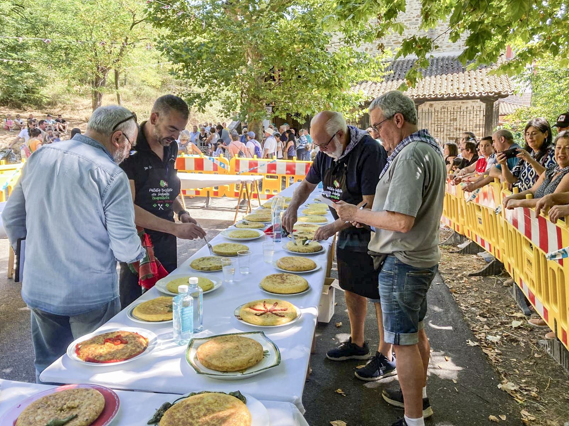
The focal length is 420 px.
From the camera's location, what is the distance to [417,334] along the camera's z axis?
2417 millimetres

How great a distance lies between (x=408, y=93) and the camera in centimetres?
1997

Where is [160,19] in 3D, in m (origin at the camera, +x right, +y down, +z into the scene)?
(-3.45, -5.39, 11.60)

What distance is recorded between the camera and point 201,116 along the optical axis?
129 ft

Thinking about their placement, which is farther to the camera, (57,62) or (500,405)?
(57,62)

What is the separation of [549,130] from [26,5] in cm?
3571

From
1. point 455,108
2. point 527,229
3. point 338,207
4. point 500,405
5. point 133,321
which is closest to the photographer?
point 133,321

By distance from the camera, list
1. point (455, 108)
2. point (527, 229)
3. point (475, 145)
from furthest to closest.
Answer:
point (455, 108)
point (475, 145)
point (527, 229)

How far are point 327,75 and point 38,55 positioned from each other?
93.1 feet

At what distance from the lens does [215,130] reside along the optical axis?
1778cm

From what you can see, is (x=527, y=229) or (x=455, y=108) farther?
(x=455, y=108)

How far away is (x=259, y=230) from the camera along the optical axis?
12.6ft

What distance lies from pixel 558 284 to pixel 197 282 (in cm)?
283

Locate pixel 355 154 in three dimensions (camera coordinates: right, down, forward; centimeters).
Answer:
(55, -45, 321)

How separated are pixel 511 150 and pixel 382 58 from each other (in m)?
7.30

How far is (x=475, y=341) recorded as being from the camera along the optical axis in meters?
4.05

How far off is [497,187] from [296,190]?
9.83 ft

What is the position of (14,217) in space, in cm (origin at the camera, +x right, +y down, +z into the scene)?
(-134, 2, 208)

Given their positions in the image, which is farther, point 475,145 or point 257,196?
point 257,196

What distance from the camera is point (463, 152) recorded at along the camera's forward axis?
27.4ft

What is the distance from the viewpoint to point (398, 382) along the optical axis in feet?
10.8

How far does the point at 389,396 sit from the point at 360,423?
347 mm

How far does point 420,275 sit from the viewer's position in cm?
239
